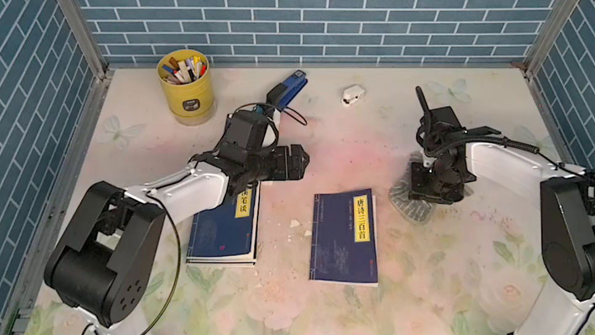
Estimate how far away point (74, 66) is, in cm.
115.4
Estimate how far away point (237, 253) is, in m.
0.86
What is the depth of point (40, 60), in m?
1.00
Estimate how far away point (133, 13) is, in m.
1.13
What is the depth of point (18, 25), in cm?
91.1
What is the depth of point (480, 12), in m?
1.14
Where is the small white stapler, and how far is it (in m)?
(351, 94), 1.135 m
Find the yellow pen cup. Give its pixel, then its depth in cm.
(184, 74), 105.0 cm
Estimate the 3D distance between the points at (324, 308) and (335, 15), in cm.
67.3
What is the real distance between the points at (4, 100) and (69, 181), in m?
0.25
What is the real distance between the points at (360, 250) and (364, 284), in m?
0.06
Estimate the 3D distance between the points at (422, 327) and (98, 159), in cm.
78.1
